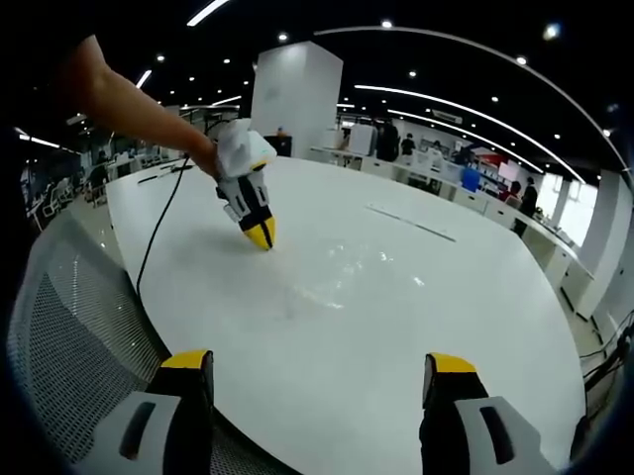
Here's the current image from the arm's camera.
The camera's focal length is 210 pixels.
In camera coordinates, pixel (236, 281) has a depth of 27.5 cm.
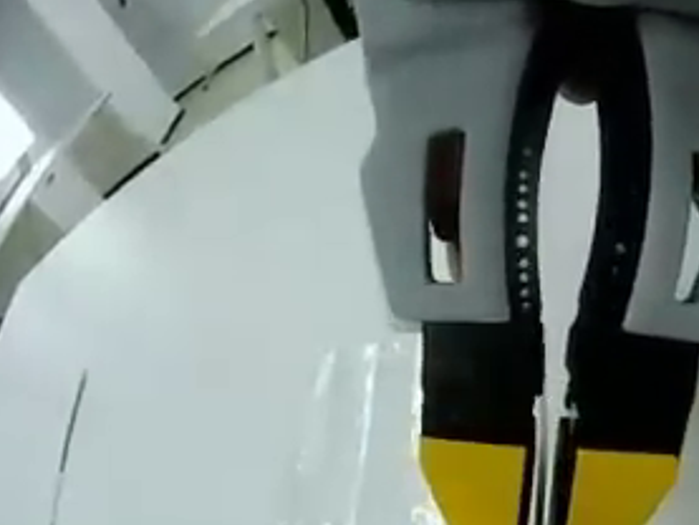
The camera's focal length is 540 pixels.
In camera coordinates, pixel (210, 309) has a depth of 45.5 cm.
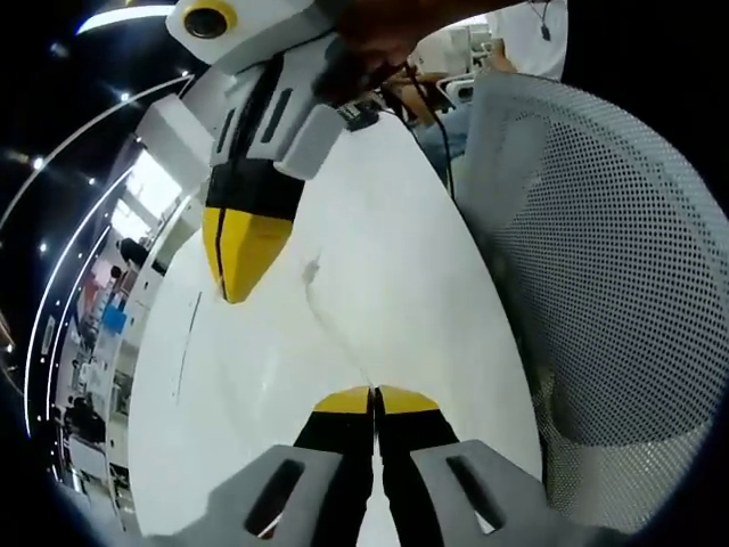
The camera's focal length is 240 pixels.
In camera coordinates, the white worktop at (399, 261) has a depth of 27.3 cm.
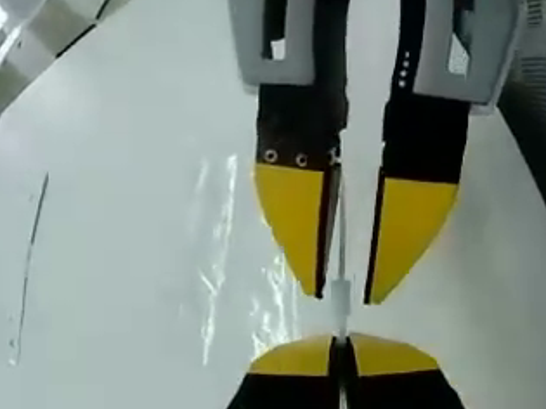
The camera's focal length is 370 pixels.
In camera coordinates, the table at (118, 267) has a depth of 33.7 cm.
